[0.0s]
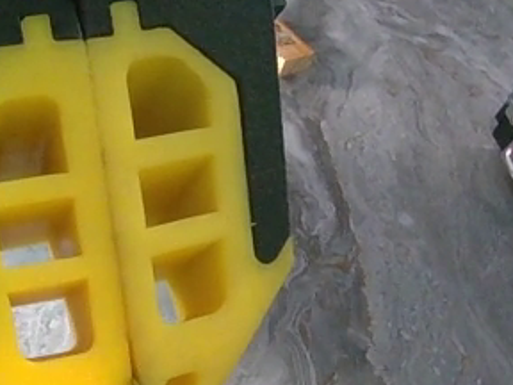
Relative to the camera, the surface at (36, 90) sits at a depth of 3.3 in.
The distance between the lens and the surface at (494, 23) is 24.6 in.
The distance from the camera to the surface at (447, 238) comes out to 16.7 in.
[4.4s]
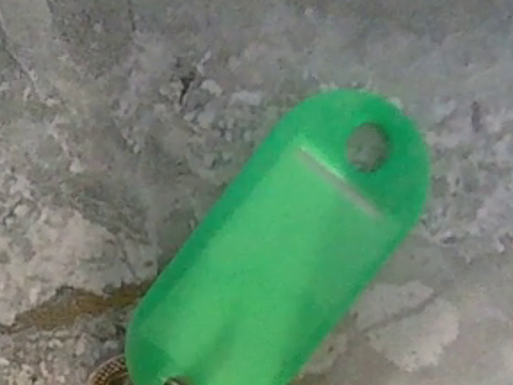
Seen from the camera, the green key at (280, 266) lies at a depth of 3.5 in.
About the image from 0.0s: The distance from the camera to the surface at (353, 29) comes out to 21.7 in.
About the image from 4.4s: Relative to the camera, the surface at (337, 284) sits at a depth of 3.5 in.
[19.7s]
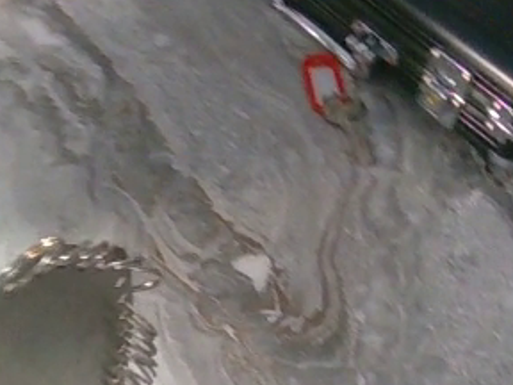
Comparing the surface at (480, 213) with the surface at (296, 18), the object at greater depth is the surface at (296, 18).
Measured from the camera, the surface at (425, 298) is 14.0 in away.
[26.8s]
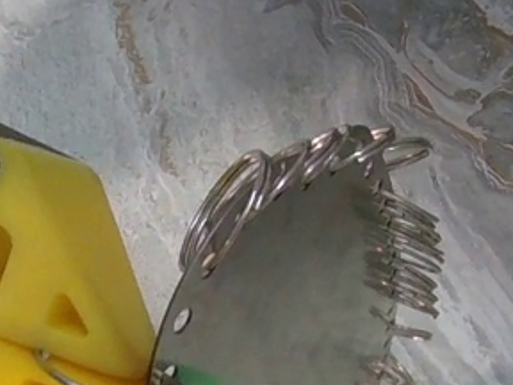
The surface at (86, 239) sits 3.8 in from the camera.
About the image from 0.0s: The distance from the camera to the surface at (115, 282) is 3.5 in.
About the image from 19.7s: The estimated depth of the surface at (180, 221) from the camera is 14.9 in.
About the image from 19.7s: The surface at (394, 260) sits 14.5 in from the camera.
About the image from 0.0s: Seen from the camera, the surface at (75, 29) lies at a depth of 3.4 in.
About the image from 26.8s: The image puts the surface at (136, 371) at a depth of 3.8 in.
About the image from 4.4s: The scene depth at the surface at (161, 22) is 3.5 in.
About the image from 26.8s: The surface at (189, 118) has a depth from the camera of 13.3 in.
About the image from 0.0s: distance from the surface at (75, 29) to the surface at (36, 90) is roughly 0.4 in
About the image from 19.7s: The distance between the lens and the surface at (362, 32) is 16.1 in.
